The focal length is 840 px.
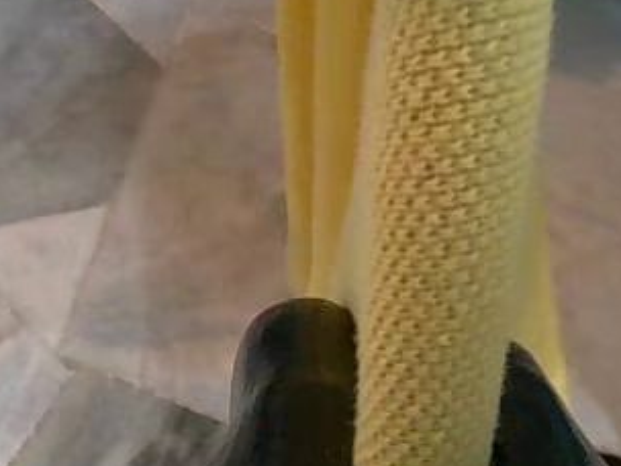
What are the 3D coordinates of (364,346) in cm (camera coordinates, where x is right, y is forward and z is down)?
(0.4, 6.0, 0.8)

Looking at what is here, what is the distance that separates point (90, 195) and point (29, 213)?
68 millimetres

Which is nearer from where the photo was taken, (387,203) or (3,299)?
(387,203)

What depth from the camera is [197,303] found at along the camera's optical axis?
0.844 m

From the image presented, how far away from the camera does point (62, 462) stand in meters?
0.769

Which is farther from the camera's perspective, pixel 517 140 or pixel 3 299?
pixel 3 299

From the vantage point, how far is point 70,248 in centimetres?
88.1

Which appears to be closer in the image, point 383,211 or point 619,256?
point 383,211

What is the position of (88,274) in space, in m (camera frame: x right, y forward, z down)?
(-0.232, 0.866, 0.045)

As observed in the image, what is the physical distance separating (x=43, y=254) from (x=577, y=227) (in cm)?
56.6

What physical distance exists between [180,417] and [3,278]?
0.251m

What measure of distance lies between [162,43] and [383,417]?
993mm

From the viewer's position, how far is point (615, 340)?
0.803 m

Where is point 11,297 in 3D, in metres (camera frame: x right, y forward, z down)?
(-0.311, 0.858, 0.068)

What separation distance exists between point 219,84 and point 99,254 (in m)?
0.246

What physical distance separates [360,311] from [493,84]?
0.019 metres

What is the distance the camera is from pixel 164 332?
2.725 ft

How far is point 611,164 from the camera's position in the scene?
905 millimetres

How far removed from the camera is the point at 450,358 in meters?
0.057

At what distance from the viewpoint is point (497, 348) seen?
58 millimetres

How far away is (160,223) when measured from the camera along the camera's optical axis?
2.924ft
